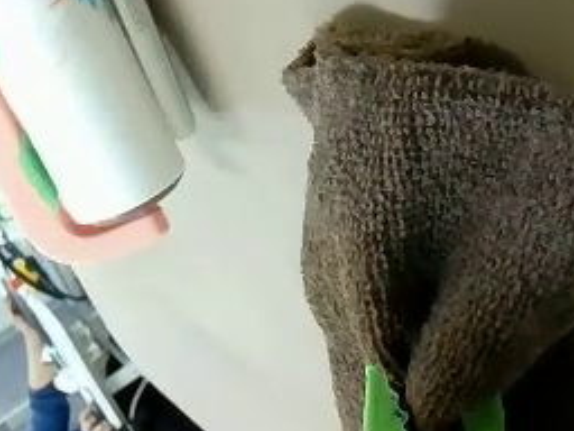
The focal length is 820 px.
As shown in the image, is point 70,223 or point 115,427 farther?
point 115,427

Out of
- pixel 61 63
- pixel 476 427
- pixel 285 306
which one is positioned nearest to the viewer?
pixel 476 427

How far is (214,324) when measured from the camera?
0.44 metres

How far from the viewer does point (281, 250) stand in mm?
299

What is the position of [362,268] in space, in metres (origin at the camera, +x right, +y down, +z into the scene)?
(0.013, 0.009, 0.136)

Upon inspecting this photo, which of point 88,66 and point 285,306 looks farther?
point 285,306

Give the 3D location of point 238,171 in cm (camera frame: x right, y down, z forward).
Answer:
(-1.7, -1.5, 28.9)

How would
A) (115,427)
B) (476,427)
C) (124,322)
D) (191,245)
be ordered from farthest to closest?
(115,427) > (124,322) > (191,245) > (476,427)

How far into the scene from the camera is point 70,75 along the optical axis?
0.23 meters

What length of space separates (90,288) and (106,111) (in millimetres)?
519

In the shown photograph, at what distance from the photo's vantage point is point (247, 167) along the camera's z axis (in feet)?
0.93

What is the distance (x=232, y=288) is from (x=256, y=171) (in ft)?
0.36

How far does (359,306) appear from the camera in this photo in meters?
0.14

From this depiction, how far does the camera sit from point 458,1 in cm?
15.3

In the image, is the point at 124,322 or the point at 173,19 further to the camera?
the point at 124,322

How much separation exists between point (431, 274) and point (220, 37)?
0.445 ft

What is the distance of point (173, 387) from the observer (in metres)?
0.68

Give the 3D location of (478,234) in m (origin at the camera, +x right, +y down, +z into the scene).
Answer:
(0.030, 0.003, 0.127)

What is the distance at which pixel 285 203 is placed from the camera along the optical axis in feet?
0.89

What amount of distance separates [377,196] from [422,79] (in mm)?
20

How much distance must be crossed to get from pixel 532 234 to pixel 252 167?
16.7 cm

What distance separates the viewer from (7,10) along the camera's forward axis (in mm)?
221

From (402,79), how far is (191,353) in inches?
16.67
